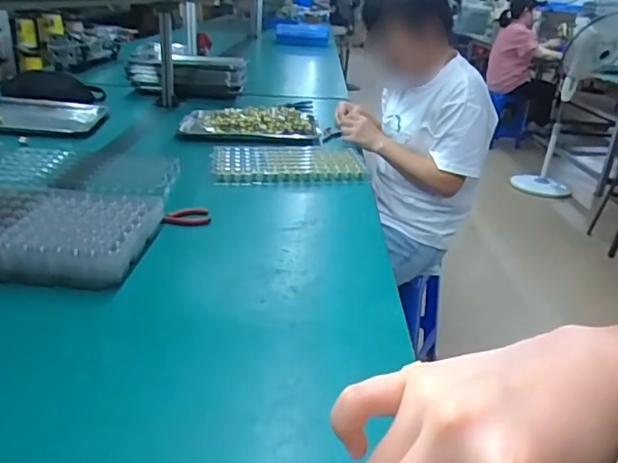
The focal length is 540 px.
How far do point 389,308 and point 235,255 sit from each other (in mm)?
251

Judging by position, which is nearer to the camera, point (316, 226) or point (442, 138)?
point (316, 226)

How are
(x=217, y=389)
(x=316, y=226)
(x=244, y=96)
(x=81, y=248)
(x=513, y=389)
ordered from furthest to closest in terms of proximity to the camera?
(x=244, y=96)
(x=316, y=226)
(x=81, y=248)
(x=217, y=389)
(x=513, y=389)

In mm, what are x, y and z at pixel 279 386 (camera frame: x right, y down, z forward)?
(-30, 160, 554)

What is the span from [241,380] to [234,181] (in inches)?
22.56

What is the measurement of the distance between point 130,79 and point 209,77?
0.257 m

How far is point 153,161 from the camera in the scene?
3.739ft

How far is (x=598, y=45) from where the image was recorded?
2.499 m

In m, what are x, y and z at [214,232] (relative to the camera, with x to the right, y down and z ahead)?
(-0.153, 0.002, 0.870)

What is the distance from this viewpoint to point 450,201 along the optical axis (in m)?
1.320

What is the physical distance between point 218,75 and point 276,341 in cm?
126.7

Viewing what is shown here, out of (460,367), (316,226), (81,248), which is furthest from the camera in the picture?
(316,226)

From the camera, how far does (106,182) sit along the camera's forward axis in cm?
101.5

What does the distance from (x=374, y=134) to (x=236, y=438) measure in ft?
2.968

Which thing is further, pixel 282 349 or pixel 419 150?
pixel 419 150

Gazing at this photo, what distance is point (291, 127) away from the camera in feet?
4.624

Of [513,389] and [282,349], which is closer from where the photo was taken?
[513,389]

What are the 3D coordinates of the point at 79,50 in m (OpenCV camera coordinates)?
(-0.821, -0.650, 1.924)

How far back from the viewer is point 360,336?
642mm

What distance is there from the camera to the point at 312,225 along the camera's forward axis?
906mm

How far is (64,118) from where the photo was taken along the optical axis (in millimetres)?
1418

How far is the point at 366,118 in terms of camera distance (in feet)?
4.209

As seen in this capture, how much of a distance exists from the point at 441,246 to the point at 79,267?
35.99 inches
